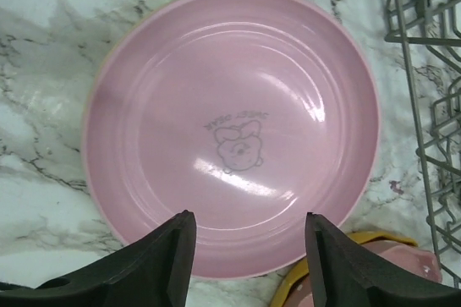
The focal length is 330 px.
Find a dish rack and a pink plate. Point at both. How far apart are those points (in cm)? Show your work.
Dish rack: at (457, 23), depth ~ 27.6 cm
Pink plate: at (233, 111), depth ~ 22.9 cm
Offset in the image plane ~ 20.2 cm
Depth offset = 27.6 - 22.9 = 4.7 cm
Straight-line distance = sqrt(offset in the image plane**2 + depth offset**2) = sqrt(20.2**2 + 4.7**2) = 20.7 cm
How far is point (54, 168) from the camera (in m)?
0.22
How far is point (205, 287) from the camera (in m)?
0.30
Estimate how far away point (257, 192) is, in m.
0.26
